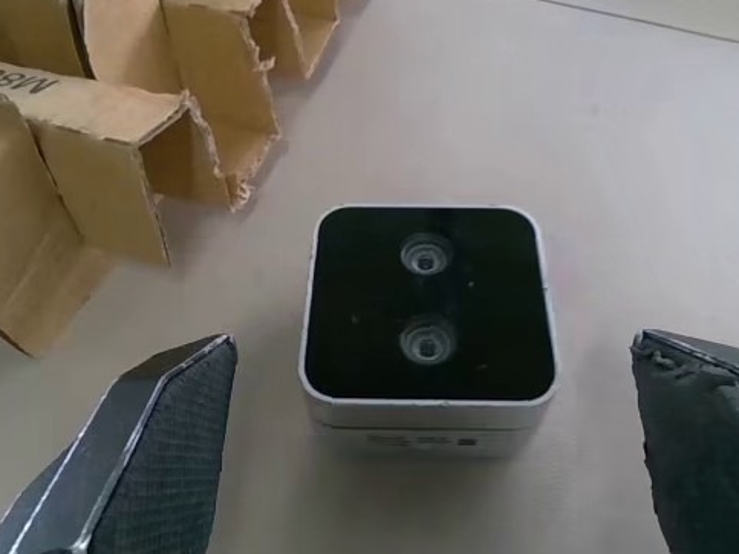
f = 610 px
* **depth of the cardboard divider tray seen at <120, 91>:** 4.5 in
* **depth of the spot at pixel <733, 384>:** 2.9 in
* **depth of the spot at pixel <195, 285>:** 5.1 in
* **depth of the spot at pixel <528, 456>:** 4.1 in
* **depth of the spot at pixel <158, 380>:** 3.0 in
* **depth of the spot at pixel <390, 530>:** 3.9 in
